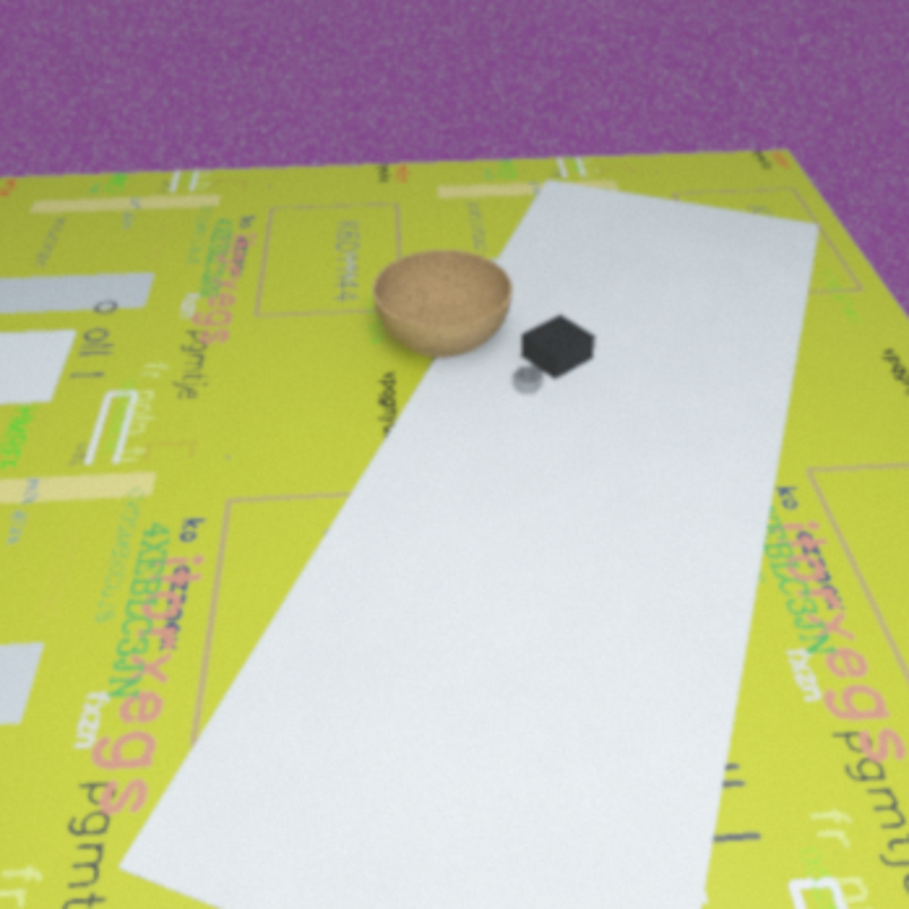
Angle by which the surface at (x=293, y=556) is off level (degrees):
1
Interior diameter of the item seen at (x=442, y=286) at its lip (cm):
8.0
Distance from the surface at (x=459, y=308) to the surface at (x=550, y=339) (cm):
7.4
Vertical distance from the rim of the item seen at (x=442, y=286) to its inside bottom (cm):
3.0
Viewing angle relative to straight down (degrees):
47
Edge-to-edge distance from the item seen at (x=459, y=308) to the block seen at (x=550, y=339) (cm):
1.3
